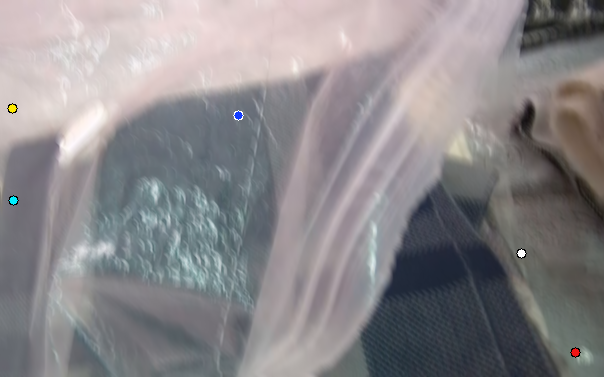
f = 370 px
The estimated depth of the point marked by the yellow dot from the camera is 31.8 centimeters.
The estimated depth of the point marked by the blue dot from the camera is 24.4 centimeters.
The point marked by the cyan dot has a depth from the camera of 25.4 centimeters.
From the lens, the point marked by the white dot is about 25.8 centimeters away.
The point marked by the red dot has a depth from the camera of 23.2 centimeters.
